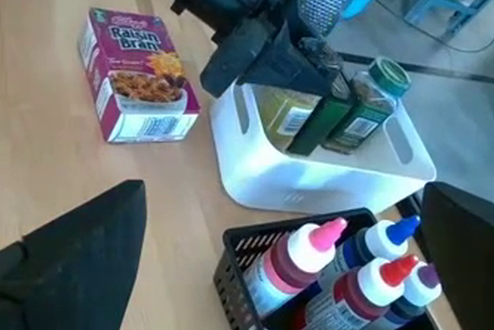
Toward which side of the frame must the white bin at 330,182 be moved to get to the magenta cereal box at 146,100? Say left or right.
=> left
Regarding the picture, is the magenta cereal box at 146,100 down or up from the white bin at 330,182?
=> up
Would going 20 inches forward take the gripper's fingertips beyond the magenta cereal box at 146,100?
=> Yes
